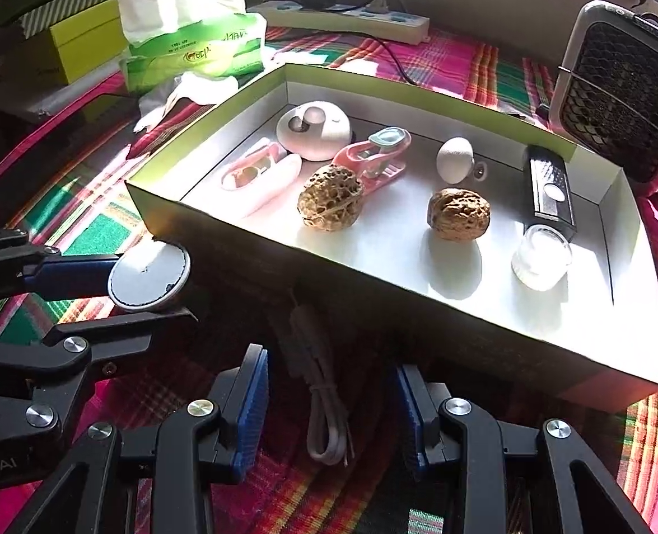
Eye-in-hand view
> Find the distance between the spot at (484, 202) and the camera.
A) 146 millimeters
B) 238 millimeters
A)
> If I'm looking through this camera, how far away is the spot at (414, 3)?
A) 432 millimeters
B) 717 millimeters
A)
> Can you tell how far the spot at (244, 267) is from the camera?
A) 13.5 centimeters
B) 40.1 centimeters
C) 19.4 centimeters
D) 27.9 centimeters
A)
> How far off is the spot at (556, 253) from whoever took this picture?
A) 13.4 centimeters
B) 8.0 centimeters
A)
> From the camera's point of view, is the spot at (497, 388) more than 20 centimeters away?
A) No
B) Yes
A)
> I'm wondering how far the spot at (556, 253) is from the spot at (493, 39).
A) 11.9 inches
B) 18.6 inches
B)
